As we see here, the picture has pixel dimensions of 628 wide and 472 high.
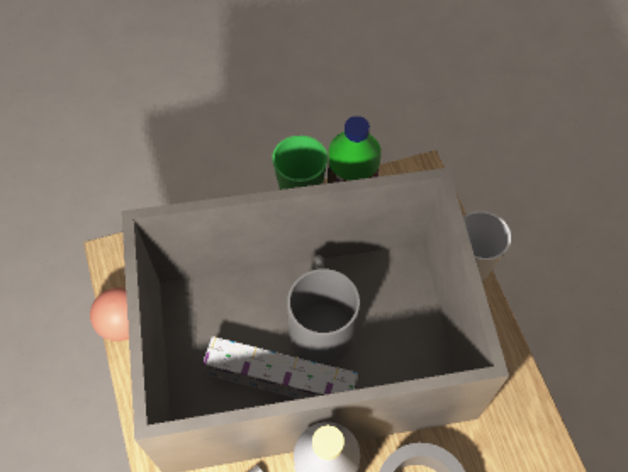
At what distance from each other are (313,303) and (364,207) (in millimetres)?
148

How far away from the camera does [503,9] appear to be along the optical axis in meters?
2.125

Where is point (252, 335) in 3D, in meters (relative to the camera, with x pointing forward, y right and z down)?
(0.978, -0.079, 0.127)

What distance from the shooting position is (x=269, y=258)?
3.299 feet

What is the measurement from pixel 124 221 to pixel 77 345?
0.875 m

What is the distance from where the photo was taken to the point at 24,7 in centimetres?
210.9

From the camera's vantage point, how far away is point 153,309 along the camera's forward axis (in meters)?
0.919

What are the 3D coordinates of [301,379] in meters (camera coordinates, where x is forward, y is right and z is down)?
(0.905, -0.015, 0.170)

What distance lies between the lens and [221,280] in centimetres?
101.4

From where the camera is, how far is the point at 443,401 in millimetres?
825

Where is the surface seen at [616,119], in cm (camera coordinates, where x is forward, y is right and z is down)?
(194.5, 78.5, -30.1)

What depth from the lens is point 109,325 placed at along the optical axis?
928mm

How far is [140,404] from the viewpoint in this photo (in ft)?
2.513

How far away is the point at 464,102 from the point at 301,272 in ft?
3.620

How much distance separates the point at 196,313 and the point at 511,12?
1513mm

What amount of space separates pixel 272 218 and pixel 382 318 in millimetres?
203

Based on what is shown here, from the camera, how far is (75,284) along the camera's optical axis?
172.0 cm
